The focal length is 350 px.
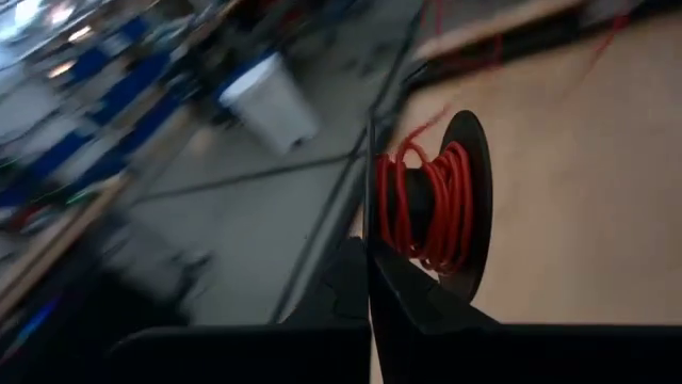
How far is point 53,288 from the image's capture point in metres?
1.830

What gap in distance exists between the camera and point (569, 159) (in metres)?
0.361

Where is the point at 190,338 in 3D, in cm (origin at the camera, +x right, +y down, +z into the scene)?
(-1.6, 1.5, 3.5)

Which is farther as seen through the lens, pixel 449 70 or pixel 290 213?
pixel 290 213

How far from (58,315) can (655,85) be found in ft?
7.043

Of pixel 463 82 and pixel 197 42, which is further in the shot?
pixel 197 42

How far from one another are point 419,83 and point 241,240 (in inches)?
74.03

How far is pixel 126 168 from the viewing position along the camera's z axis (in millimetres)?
4308

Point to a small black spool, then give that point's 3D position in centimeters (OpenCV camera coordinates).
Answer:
[433,208], at (3.3, 0.5, 12.5)

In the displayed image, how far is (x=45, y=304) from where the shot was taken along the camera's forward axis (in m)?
1.782

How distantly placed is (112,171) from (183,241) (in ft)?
7.573

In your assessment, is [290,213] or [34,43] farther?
[34,43]

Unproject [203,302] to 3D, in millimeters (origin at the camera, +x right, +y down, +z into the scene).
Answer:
(-829, 635, 2029)

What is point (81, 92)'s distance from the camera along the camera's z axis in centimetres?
393.1

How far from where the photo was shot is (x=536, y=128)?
41.5 centimetres

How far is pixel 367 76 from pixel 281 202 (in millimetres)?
1281

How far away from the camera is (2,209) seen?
2.277 meters

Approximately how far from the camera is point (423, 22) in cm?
284.4
